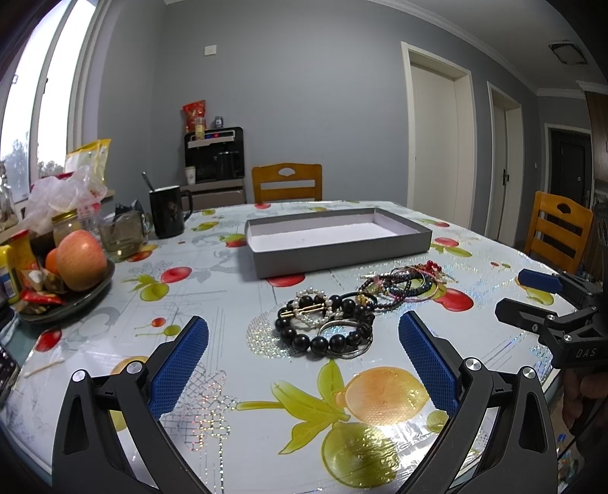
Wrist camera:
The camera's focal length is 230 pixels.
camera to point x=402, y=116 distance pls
Depth: 60.6 inches.
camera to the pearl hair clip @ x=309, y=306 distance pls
Depth: 8.6 inches.
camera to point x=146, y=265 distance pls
Depth: 13.5 inches.
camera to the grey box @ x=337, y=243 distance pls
Depth: 12.1 inches.
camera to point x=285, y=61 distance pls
Depth: 49.2 inches.
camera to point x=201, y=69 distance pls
Depth: 45.5 inches.
